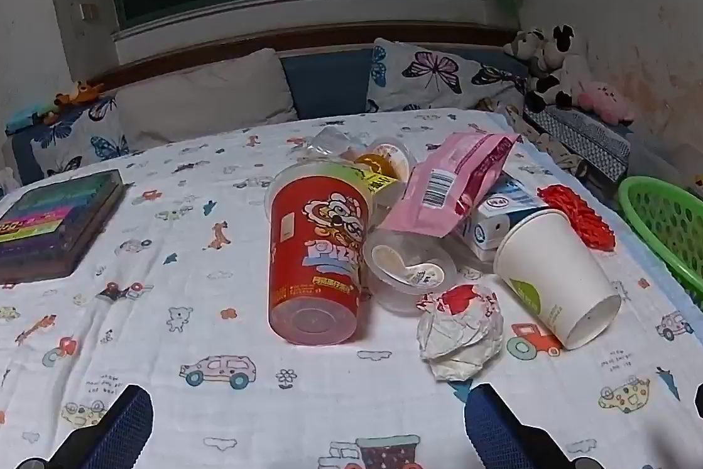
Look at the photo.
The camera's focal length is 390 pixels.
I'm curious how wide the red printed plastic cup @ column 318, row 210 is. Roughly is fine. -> approx. 58 mm
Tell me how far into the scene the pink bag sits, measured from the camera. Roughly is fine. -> approx. 257 mm
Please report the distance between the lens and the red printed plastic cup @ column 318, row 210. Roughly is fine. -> approx. 259 mm
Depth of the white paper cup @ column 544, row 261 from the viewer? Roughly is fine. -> approx. 224 mm
